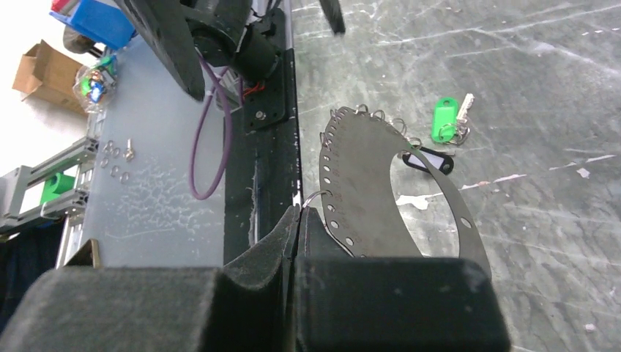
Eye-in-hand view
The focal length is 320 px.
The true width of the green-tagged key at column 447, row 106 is 2.2 centimetres.
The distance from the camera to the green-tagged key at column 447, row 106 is 31.3 centimetres.
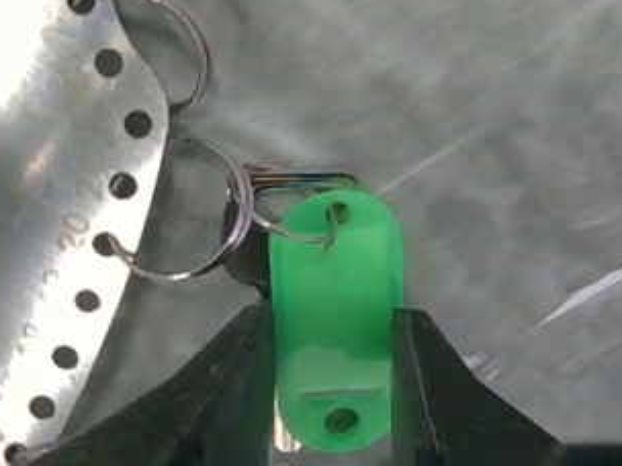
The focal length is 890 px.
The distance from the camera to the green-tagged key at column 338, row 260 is 13.7 centimetres.
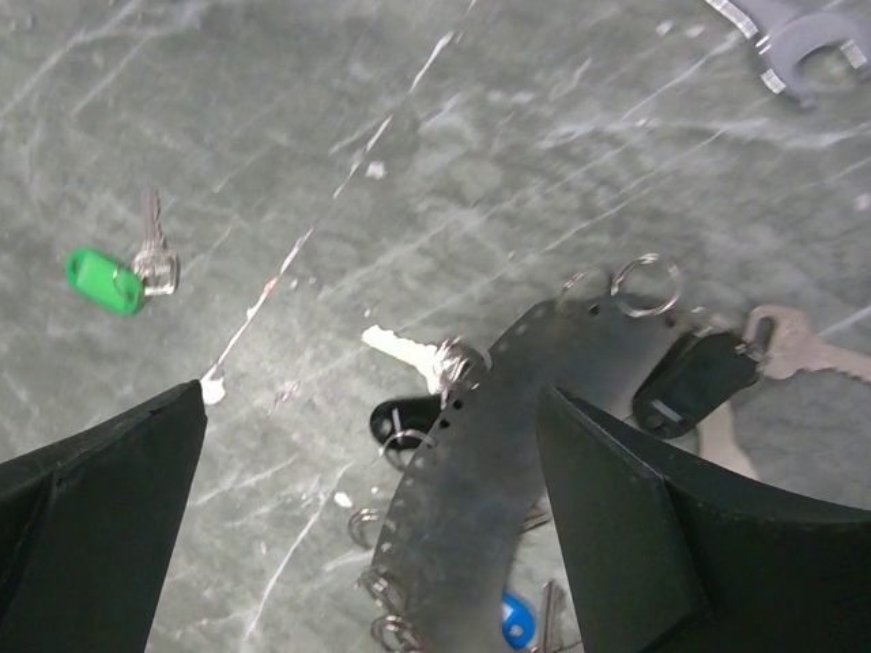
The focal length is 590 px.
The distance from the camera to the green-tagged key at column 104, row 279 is 28.5 centimetres.
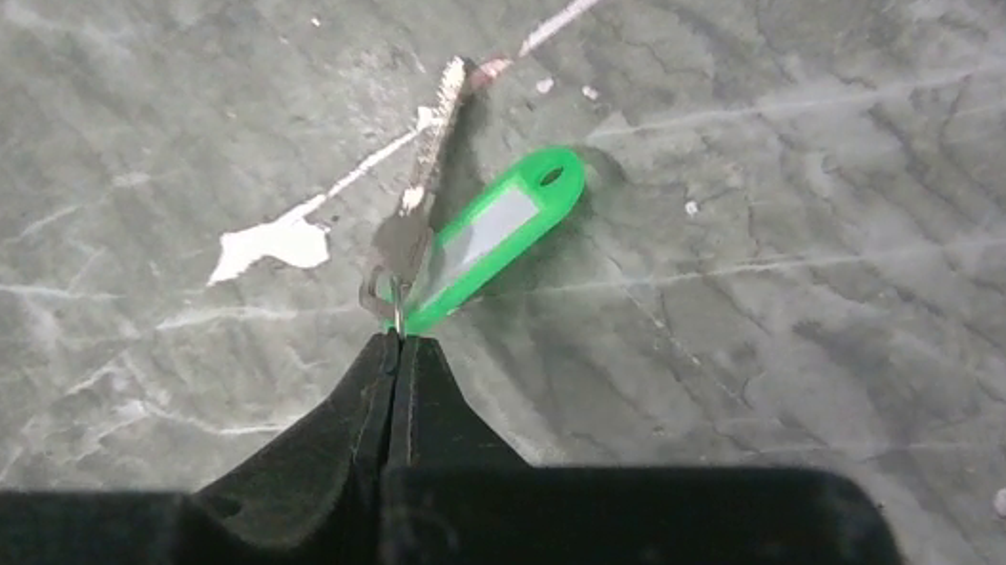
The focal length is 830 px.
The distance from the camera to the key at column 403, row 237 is 16.8 centimetres.
